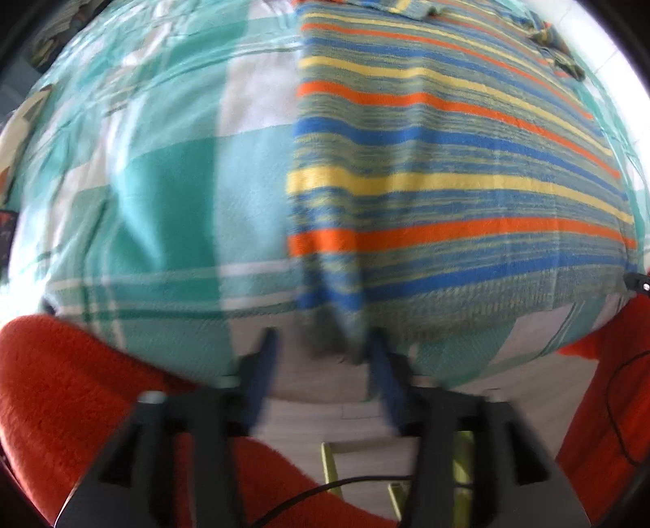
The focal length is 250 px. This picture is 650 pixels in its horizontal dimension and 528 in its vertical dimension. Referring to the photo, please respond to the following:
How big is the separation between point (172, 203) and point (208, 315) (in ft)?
0.21

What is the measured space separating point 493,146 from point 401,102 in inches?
2.44

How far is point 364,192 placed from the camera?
112 millimetres

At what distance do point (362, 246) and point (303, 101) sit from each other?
0.09 metres

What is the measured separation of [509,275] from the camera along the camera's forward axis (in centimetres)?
10.8

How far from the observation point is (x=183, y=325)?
0.373 ft

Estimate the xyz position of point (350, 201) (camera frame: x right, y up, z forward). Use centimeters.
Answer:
(1.3, 3.1, 11.1)

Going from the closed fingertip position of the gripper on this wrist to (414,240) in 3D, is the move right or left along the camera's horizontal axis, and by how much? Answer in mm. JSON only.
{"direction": "right", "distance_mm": 43}

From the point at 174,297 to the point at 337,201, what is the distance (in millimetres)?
94

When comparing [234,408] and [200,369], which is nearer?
[234,408]

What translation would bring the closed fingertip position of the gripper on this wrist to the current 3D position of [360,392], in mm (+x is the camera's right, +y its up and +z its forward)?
(23, -36, 0)

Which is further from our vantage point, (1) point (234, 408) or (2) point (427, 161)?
(2) point (427, 161)

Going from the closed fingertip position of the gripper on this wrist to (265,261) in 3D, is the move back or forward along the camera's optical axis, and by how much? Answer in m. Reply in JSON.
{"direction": "back", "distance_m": 0.020}

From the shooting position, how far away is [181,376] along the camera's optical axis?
0.12 meters

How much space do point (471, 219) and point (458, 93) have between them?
3.59 inches

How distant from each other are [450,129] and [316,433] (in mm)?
865

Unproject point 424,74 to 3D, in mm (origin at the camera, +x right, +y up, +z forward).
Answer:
(68, 128, 117)

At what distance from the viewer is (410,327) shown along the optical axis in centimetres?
11.4

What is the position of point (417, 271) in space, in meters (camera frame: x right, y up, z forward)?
(0.045, -0.001, 0.111)

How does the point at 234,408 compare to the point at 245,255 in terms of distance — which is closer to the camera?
the point at 234,408

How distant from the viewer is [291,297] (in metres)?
0.11

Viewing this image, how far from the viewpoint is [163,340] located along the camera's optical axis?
11.5cm

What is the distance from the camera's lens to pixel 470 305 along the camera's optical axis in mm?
111

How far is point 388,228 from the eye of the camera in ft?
0.37

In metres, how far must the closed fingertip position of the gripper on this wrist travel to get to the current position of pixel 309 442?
0.80
